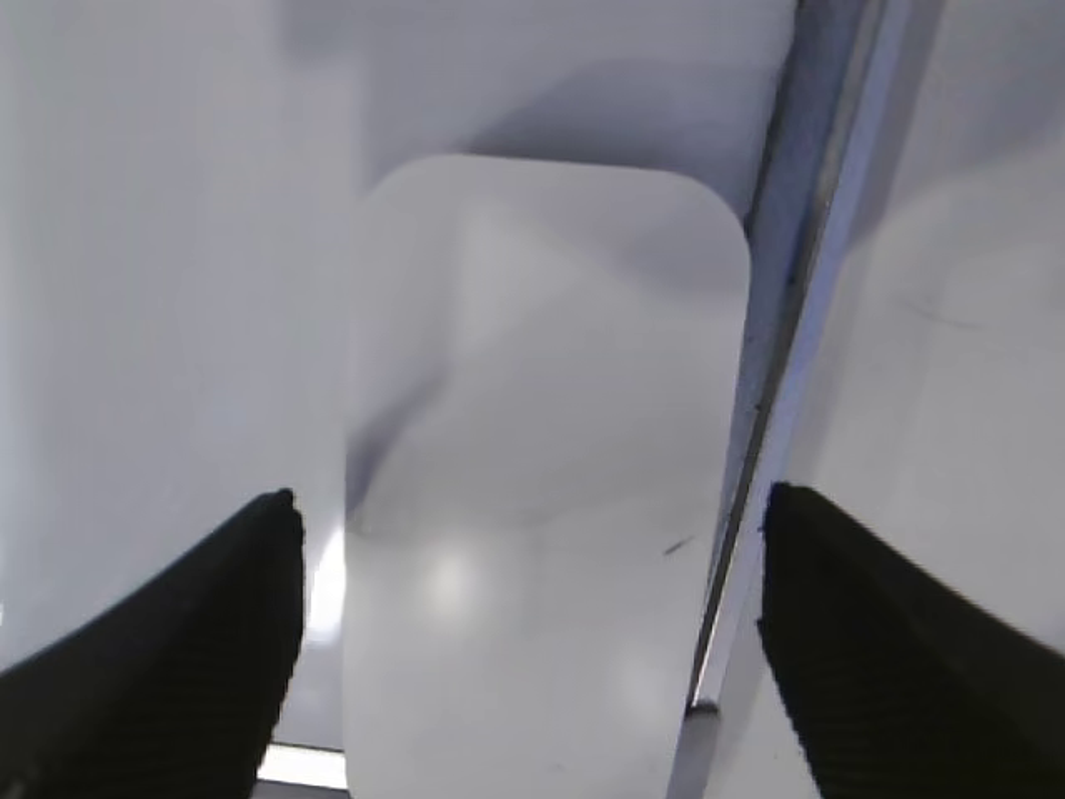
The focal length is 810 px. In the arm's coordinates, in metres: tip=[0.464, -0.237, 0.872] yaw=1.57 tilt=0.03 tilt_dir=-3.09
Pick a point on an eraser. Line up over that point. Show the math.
Eraser: at (541, 501)
Where the gripper would land: (526, 474)
Offset right in the image ≈ 0.002 m
Offset up in the image ≈ -0.005 m
Image right, in the arm's axes = (cos(yaw), sin(yaw)) = (cos(1.57), sin(1.57)) = (0.001, 1.000)
Image up, in the arm's axes = (-sin(yaw), cos(yaw)) = (-1.000, 0.001)
Move = offset right * image right + offset up * image up = 0.002 * (0.001, 1.000) + (-0.005) * (-1.000, 0.001) = (0.005, 0.002) m
Goal = tip + move = (0.464, -0.237) + (0.005, 0.002) = (0.469, -0.235) m
Distance to move = sqrt(0.005^2 + 0.002^2) = 0.005 m
Lined up before moving (within 0.02 m)? 0.005 < 0.02, so yes
